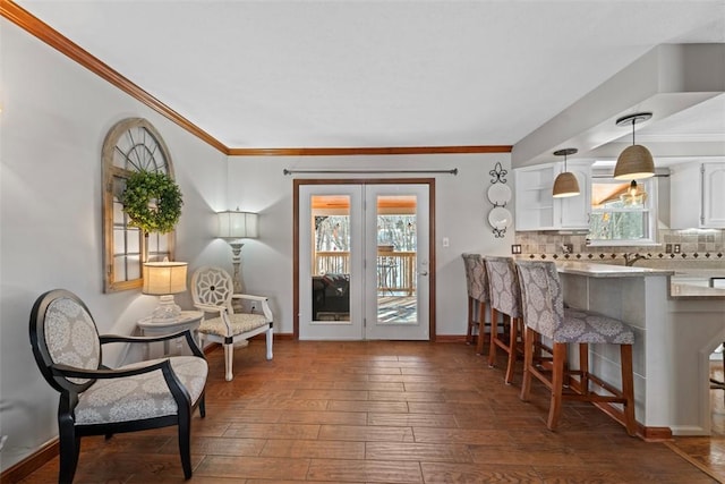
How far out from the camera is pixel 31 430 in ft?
5.79

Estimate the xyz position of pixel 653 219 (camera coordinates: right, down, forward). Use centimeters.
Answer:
(358, -28, 405)

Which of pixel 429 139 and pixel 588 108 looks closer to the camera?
pixel 588 108

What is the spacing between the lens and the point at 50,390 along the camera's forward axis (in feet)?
6.09

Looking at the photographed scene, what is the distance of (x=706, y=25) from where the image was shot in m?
1.77

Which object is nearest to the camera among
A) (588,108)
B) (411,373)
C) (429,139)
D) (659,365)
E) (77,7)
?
(77,7)

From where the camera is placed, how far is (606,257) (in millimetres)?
4074

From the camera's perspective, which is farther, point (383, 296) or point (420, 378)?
point (383, 296)

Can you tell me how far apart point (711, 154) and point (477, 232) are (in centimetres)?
265

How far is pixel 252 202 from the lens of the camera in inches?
164

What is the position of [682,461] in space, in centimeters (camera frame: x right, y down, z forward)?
(181, 124, 185)

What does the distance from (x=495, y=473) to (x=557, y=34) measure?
2.43m

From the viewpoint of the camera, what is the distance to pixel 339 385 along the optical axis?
280cm

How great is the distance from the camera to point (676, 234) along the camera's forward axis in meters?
4.08

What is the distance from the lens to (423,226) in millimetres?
4074

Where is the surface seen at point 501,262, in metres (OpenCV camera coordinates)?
(1.21, 0.18, 2.87)

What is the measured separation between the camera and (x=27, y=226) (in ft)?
5.68

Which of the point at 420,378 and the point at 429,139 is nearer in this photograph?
the point at 420,378

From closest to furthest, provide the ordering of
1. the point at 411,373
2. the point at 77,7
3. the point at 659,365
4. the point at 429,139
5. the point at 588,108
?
the point at 77,7 < the point at 659,365 < the point at 588,108 < the point at 411,373 < the point at 429,139

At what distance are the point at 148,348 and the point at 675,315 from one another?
359cm

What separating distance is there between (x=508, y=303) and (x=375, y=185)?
205 cm

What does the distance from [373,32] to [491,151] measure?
2.69 metres

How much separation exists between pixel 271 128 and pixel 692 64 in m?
3.21
